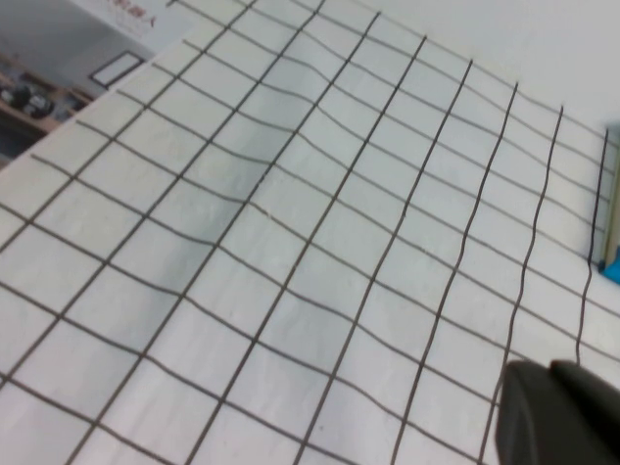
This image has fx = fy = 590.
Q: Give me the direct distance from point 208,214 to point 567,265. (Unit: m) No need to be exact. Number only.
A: 0.27
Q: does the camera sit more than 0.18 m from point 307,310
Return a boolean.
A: true
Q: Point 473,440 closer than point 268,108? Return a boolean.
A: true
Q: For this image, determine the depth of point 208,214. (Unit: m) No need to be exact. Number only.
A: 0.37
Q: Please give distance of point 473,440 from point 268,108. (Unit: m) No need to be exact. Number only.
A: 0.27
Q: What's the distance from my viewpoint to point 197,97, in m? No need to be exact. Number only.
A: 0.43
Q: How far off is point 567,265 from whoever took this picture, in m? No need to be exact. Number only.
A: 0.44
